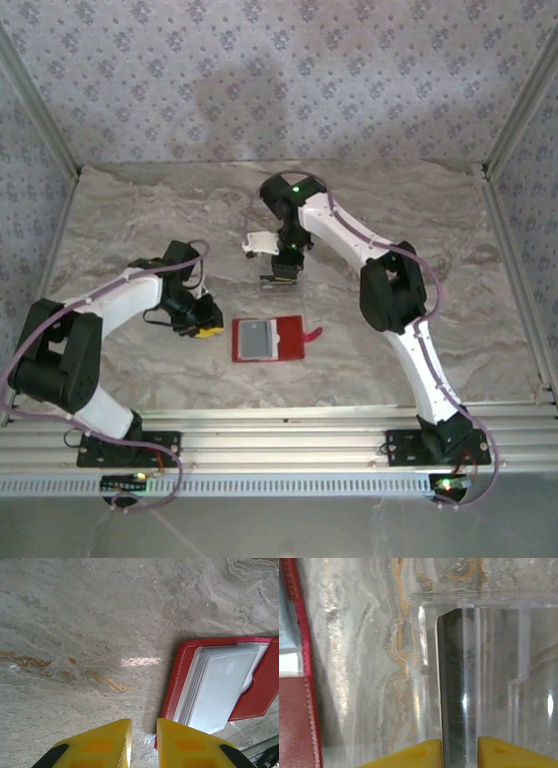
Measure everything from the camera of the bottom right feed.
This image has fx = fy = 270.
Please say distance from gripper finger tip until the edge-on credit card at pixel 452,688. 49 mm
